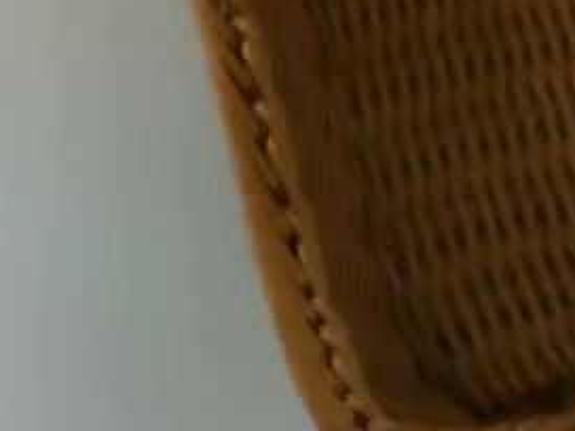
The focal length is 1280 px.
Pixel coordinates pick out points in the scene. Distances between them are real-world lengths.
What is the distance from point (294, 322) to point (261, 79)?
5.8 centimetres

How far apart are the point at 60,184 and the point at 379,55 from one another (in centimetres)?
9.2

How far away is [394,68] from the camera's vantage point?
35.0 cm

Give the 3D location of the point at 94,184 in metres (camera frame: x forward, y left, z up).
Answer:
(0.352, 0.052, 0.008)

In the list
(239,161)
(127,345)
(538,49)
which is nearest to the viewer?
(239,161)

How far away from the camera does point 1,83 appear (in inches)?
14.47

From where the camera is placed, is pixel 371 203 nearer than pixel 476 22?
Yes

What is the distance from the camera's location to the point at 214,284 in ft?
1.107

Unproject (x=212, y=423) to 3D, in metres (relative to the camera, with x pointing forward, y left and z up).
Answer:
(0.320, 0.019, -0.052)

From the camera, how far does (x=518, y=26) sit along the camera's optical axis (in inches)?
14.02

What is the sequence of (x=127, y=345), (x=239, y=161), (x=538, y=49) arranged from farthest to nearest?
1. (x=538, y=49)
2. (x=127, y=345)
3. (x=239, y=161)

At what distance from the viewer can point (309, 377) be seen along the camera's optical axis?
258mm

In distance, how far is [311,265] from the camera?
268 millimetres

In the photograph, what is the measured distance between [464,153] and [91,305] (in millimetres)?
105

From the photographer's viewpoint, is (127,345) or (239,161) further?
(127,345)

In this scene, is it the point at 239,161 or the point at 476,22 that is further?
the point at 476,22

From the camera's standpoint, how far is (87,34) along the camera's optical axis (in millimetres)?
373

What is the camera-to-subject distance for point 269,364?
326 mm

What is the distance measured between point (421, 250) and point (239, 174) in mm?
67

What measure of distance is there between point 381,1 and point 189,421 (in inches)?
5.03

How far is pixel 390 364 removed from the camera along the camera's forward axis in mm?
284

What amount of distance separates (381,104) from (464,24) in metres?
0.034

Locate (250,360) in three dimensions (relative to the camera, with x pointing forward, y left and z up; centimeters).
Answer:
(32.7, 1.0, -3.7)
